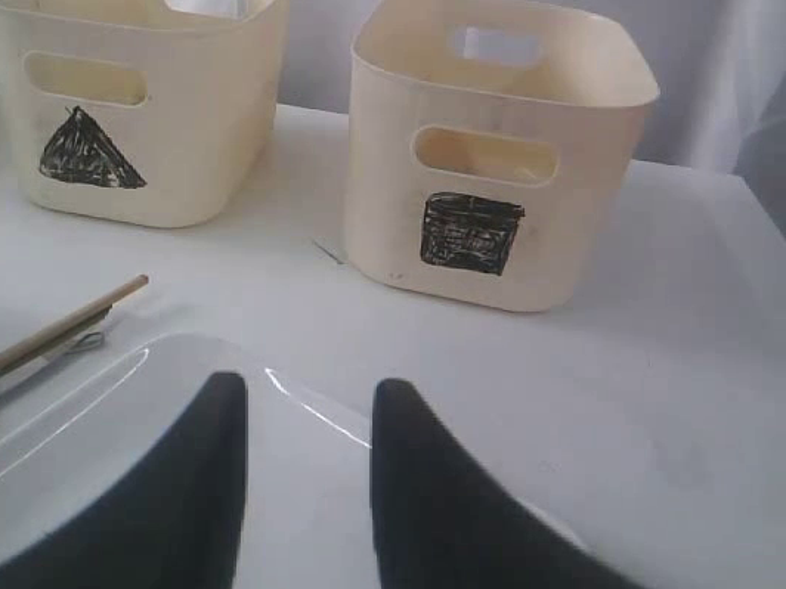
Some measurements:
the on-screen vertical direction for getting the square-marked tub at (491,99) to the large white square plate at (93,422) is down
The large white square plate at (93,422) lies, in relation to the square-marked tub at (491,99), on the left side of it in the image.
